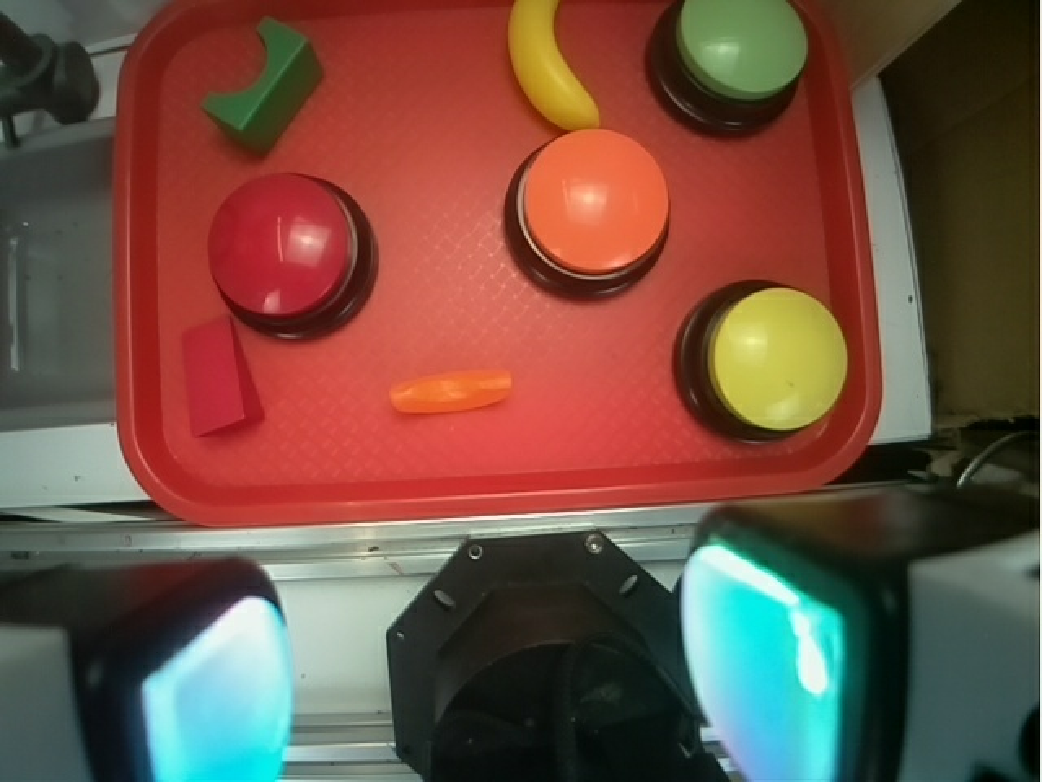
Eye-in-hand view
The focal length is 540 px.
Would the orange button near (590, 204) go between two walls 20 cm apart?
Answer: Yes.
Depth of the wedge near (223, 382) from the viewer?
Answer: 27 cm.
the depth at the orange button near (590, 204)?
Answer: 25 cm.
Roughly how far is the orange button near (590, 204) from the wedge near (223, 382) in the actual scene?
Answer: 20 cm.
